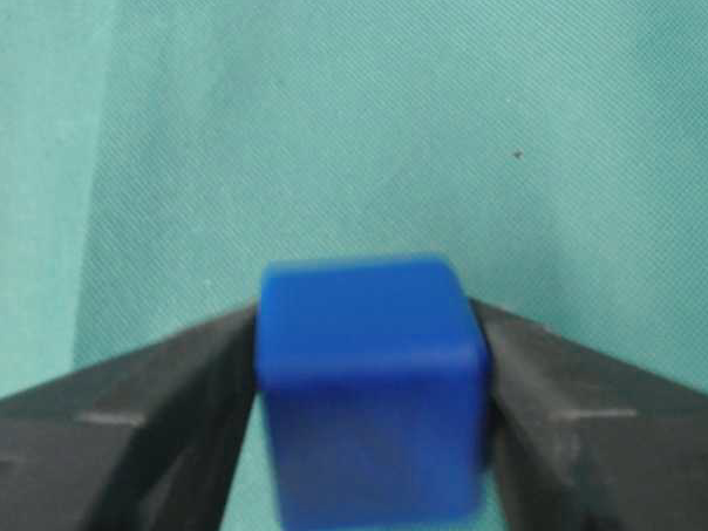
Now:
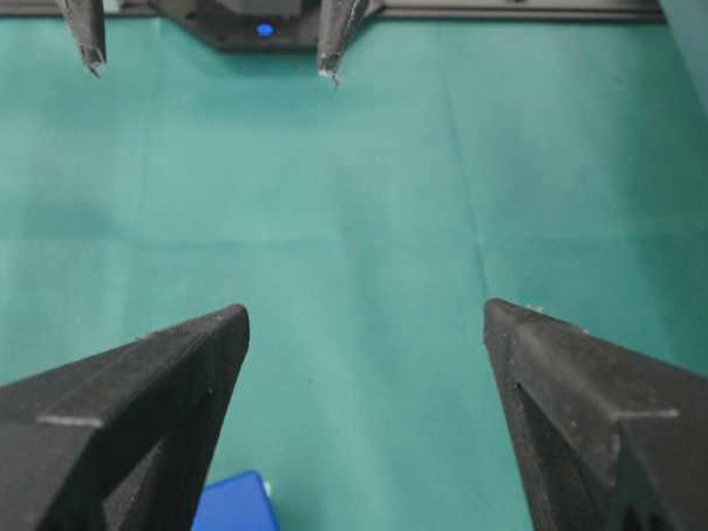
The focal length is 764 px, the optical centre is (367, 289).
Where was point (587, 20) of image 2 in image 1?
out of view
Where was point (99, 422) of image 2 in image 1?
on the gripper
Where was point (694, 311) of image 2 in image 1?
out of view
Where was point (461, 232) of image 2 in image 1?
out of view
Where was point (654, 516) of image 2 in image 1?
on the gripper
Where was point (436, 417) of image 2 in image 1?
out of view
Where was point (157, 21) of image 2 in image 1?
out of view
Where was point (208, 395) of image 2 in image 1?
on the gripper
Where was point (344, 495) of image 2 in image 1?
hidden
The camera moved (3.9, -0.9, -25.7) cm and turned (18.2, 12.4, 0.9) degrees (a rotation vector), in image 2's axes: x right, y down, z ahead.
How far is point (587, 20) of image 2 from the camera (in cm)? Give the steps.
Same point in image 1: out of view, so can't triangulate
Estimated depth ≈ 66.9 cm
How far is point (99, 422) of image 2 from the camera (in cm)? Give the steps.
Same point in image 1: it moves with the camera, so can't triangulate
Estimated depth ≈ 9.1 cm
